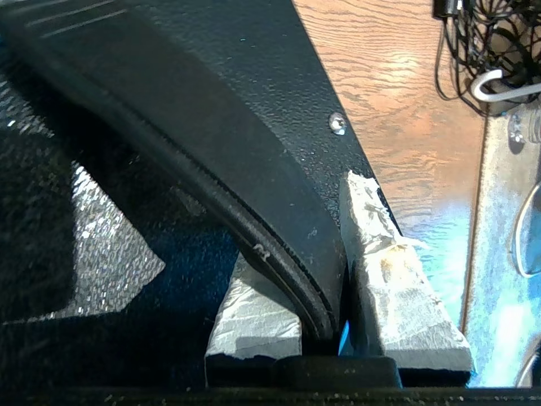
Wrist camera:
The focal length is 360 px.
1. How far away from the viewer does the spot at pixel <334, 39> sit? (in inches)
20.5 in
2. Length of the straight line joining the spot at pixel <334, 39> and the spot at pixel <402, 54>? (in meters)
0.139 m
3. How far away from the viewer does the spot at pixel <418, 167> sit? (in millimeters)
618 mm
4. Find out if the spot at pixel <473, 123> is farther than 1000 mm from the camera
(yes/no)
no
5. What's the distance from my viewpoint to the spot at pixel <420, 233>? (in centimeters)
63.3 cm
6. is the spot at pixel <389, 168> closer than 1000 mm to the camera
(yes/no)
yes
